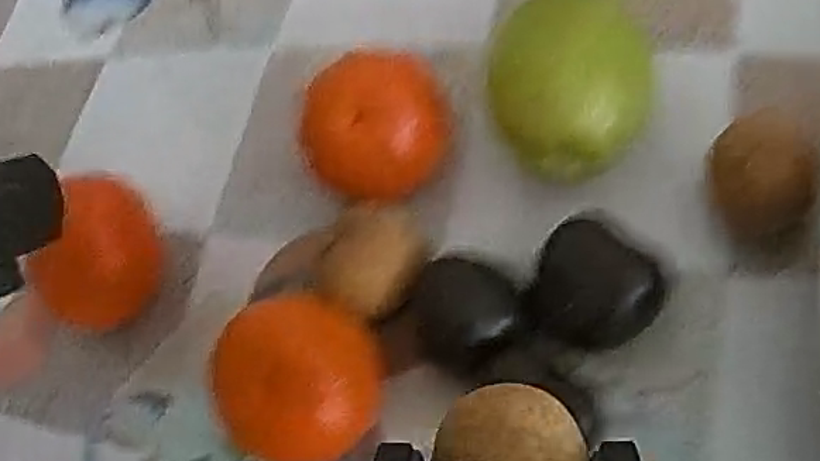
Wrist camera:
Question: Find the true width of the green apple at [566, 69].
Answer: Just about 40 millimeters.

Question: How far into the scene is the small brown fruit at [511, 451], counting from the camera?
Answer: Roughly 114 millimeters from the viewpoint.

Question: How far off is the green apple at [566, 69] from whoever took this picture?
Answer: About 183 millimeters from the camera.

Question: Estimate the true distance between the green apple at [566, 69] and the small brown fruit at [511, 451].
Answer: Best guess: 96 millimeters.

